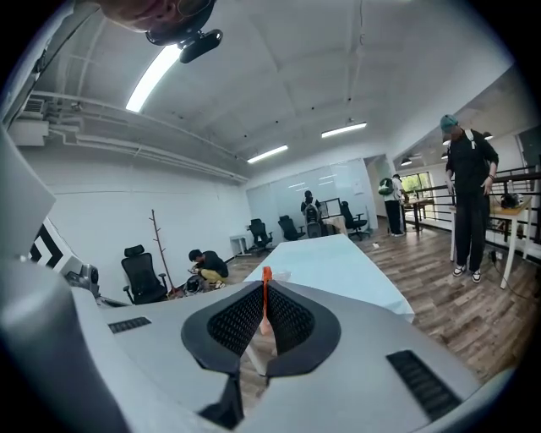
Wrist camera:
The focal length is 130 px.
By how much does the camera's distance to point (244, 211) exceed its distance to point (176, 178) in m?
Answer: around 2.11 m
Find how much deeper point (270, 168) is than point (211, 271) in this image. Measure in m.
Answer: around 2.36 m
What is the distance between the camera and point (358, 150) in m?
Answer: around 3.34 m
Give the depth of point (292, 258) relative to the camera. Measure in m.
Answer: around 1.02 m
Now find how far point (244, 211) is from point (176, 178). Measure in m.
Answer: around 2.54 m
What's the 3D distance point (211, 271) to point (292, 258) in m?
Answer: around 1.64 m
